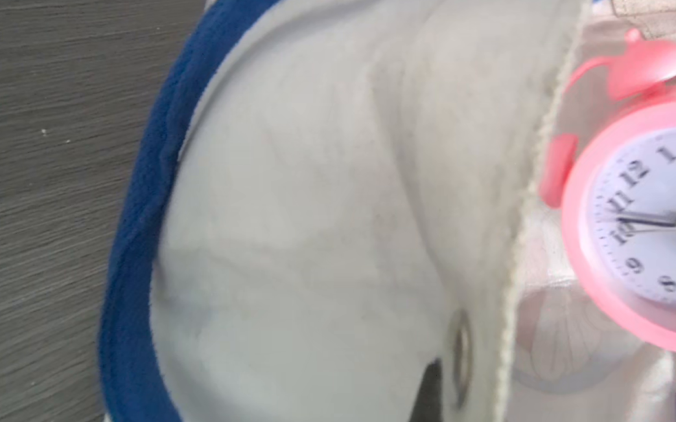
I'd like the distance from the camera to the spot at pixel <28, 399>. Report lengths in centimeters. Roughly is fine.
29 centimeters.

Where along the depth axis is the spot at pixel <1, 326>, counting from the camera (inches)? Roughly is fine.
11 inches.

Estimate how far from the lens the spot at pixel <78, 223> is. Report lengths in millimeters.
302 millimeters.

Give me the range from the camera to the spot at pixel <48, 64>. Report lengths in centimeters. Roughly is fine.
31 centimeters.

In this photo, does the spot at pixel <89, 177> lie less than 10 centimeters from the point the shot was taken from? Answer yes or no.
No.

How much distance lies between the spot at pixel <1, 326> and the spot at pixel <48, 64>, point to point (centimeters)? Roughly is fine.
14 centimeters.

